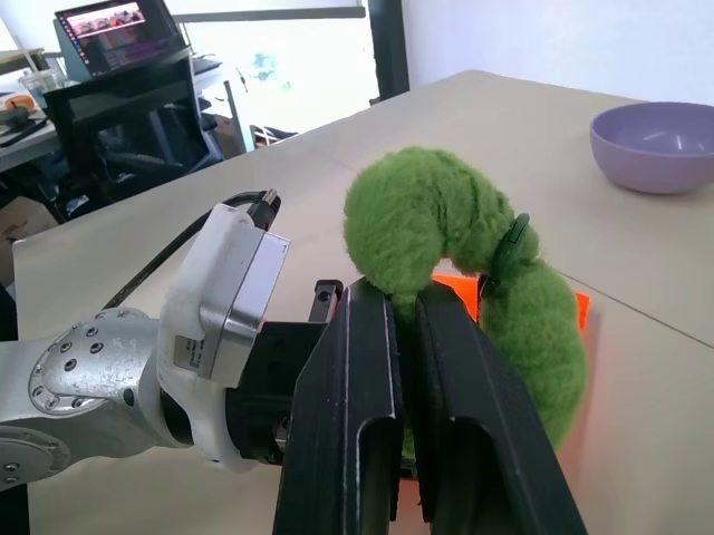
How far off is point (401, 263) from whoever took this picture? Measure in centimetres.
I'd say 8.6 cm.
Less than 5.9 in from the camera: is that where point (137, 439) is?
No
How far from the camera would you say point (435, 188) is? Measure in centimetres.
8.9 cm from the camera.
